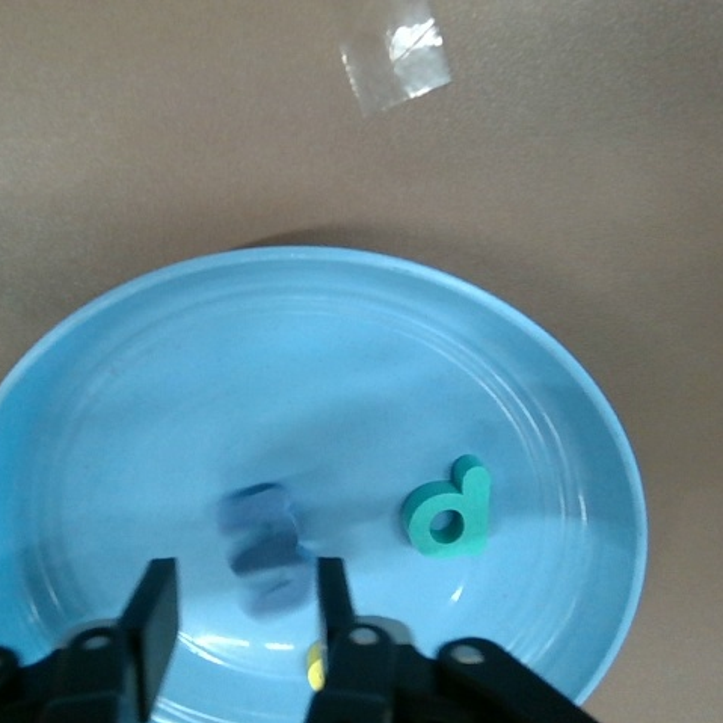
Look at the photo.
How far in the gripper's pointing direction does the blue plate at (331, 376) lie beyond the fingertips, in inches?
About 0.3 in
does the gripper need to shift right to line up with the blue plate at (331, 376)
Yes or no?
Yes
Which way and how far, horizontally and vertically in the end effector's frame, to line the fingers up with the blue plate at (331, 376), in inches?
0.9 in to the right, 2.3 in up
